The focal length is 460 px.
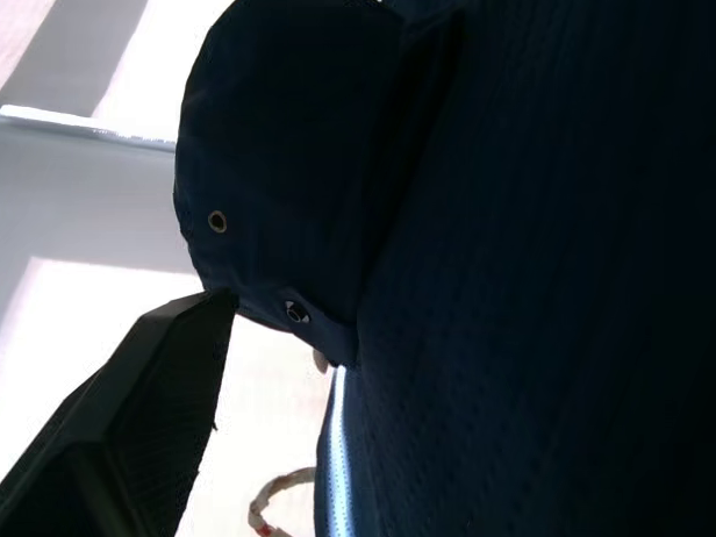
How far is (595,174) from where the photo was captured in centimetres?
6.6

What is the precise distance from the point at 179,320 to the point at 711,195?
79 mm

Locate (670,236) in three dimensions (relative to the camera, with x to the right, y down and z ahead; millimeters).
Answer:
(42, -4, 60)

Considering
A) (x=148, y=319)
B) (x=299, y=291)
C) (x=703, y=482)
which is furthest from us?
(x=299, y=291)

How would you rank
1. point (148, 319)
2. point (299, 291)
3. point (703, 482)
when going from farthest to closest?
point (299, 291) → point (148, 319) → point (703, 482)

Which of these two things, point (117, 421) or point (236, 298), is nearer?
point (117, 421)

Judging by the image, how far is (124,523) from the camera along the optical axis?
0.06m

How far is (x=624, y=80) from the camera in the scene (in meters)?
0.07

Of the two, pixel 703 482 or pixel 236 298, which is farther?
pixel 236 298

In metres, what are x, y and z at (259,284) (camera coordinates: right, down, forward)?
(-0.025, 0.004, 0.115)

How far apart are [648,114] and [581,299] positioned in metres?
0.03

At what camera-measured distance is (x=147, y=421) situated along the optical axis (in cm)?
6.6

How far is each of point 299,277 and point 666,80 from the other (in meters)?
0.08

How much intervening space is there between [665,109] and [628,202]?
0.52 inches

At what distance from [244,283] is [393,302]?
0.160 feet

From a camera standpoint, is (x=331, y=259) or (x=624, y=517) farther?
(x=331, y=259)

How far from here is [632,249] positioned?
6.2 cm

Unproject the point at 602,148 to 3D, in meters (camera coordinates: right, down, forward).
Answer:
(0.036, -0.018, 0.066)

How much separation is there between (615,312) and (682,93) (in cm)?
3.1

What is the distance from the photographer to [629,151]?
6.4 cm

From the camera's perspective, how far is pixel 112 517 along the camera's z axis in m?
0.06

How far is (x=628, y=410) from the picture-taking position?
0.200 feet

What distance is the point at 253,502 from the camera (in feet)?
1.54
